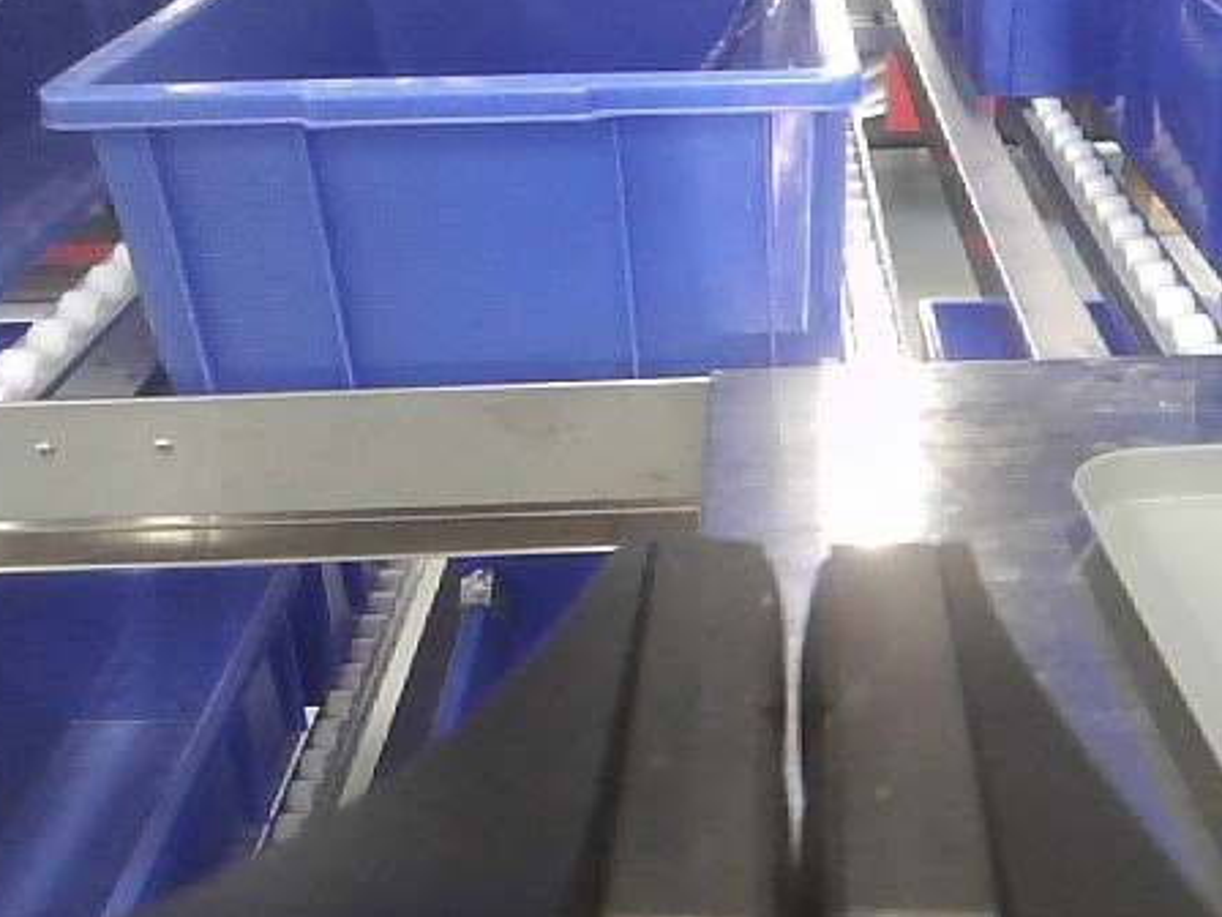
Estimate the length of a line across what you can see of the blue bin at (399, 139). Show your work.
Real size: about 31.9 cm
Opposite edges: (98, 150), (842, 125)
Apparent size = sqrt((842 - 98)^2 + (150 - 125)^2) = 744 px
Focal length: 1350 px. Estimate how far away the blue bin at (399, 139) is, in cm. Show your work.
Depth = focal length * real size / apparent size = 1350 * 31.9 / 744 = 57.9 cm
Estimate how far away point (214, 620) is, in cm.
114.9
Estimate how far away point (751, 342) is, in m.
0.639
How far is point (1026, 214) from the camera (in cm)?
80.2
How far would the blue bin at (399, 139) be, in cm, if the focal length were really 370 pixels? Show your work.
Depth = focal length * real size / apparent size = 370 * 31.9 / 744 = 15.9 cm
